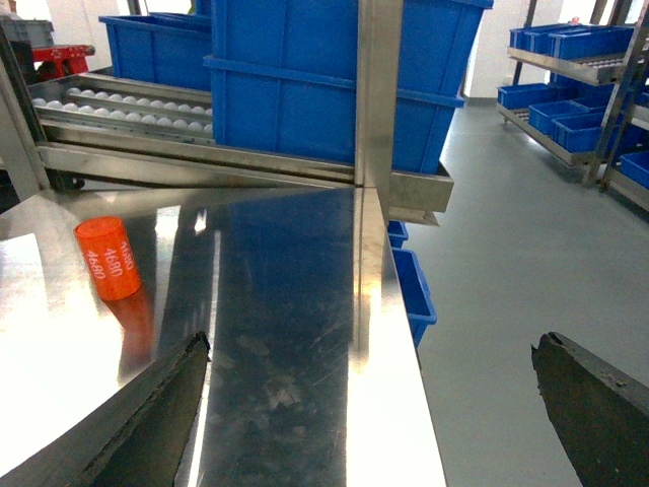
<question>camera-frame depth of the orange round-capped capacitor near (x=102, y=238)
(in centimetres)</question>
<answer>41.1 cm.</answer>
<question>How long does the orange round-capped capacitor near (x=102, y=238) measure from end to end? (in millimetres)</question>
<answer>90 mm.</answer>
